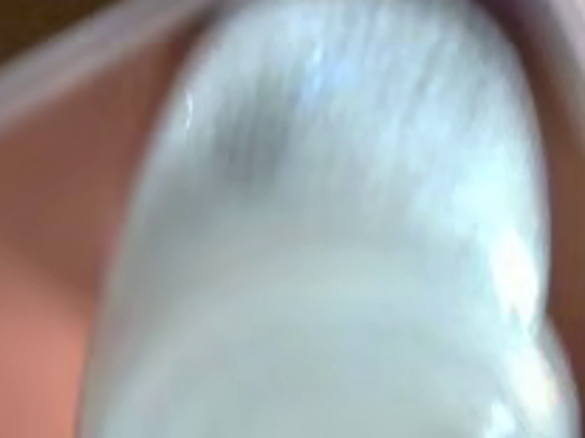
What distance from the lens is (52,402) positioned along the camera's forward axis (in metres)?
0.205

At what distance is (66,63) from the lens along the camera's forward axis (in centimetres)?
18.8

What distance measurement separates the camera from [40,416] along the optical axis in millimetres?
206

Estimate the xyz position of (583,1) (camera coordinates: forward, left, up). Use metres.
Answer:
(0.195, -0.062, 0.046)

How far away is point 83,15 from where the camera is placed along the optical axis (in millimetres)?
186

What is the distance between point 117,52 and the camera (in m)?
0.188

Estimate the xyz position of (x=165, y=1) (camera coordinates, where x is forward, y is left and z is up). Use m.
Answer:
(0.187, 0.026, 0.045)

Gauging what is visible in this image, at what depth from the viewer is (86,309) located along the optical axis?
0.200 meters

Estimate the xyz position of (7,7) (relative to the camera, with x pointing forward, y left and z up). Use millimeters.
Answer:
(184, 58, 43)

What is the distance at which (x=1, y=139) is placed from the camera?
19.0cm

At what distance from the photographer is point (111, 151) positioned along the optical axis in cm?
19.3

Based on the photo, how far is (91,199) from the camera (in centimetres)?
19.5
